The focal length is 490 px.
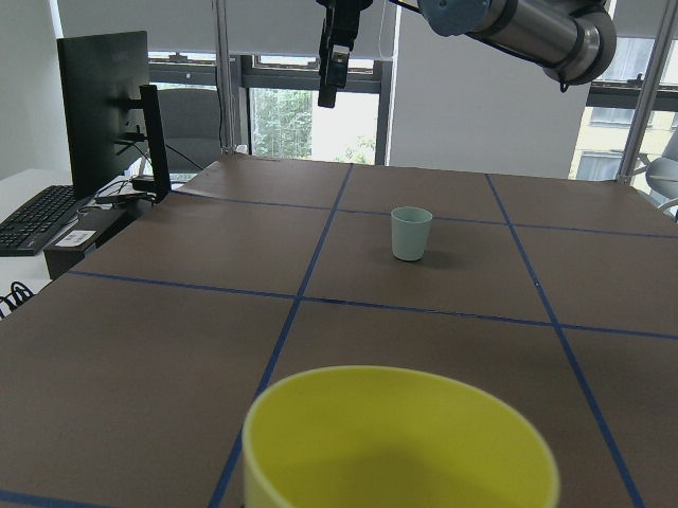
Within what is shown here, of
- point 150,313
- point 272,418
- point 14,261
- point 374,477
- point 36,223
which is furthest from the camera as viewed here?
point 36,223

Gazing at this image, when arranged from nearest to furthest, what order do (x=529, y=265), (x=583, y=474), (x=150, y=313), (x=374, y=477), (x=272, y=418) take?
(x=272, y=418)
(x=374, y=477)
(x=583, y=474)
(x=150, y=313)
(x=529, y=265)

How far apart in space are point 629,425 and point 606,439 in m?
0.045

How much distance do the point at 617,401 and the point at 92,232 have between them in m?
0.994

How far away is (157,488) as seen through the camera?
46.2cm

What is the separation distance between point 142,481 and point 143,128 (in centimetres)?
105.9

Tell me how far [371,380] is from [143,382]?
0.507 m

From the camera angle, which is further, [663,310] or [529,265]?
[529,265]

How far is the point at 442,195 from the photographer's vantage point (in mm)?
1261

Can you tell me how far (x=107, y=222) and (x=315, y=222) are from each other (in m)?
0.463

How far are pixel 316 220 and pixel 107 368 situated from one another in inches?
22.17

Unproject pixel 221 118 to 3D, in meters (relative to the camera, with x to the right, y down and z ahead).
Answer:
(-0.345, -0.407, 1.448)

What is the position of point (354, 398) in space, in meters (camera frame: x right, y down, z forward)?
(0.005, 0.046, 0.160)

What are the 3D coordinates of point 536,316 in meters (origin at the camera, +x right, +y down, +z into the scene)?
(0.308, 0.095, 0.766)

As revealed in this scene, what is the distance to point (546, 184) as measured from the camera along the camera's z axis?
1374mm

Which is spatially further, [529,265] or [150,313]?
[529,265]

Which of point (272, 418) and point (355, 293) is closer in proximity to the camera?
point (272, 418)

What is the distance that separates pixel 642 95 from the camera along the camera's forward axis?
4.346ft

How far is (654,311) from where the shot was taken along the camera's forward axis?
795 millimetres

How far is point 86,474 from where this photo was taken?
471 mm

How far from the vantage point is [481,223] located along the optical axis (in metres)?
1.098

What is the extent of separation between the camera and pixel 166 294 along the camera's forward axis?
30.40 inches

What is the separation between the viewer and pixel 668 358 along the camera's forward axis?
0.687 metres
